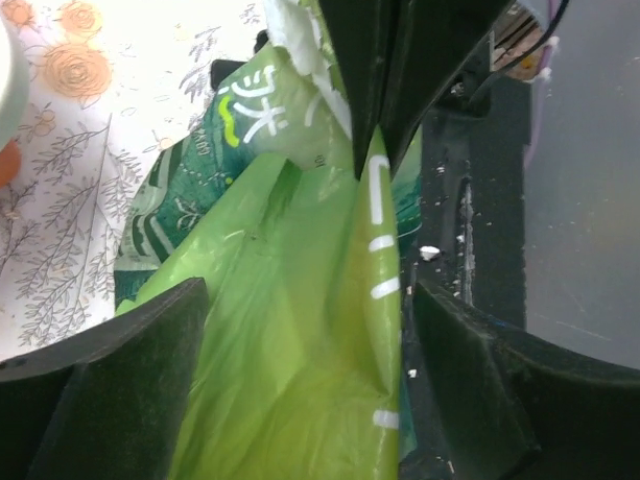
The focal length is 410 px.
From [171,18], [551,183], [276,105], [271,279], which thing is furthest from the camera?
[551,183]

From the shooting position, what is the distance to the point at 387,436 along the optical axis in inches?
3.57

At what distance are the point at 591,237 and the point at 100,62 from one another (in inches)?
16.64

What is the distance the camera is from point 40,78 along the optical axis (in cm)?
26.7

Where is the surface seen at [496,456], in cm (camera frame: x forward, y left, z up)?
(8.1, -3.5, -4.3)

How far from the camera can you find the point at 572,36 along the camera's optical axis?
0.415m

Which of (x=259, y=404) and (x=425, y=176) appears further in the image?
(x=425, y=176)

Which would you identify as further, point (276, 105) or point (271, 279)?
point (276, 105)

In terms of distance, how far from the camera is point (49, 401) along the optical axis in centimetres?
5.9

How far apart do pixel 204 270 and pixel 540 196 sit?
12.51 inches

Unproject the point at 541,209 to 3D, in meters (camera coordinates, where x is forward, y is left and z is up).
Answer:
(0.357, -0.193, 0.027)

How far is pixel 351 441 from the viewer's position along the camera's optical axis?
9.5 centimetres

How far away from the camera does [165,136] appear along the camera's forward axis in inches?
11.10

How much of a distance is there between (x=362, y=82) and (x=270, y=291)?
76 mm

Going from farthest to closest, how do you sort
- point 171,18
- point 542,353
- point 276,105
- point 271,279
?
point 171,18, point 276,105, point 271,279, point 542,353

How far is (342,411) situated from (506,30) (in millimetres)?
420

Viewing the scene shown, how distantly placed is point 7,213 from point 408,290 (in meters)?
0.272

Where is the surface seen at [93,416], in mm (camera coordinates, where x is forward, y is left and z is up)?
(71, 40, -31)

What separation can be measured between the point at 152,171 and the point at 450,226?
227mm

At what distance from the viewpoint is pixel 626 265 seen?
0.370m

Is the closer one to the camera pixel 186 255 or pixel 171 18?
pixel 186 255

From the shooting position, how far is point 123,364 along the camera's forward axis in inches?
3.25

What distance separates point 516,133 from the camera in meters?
0.367
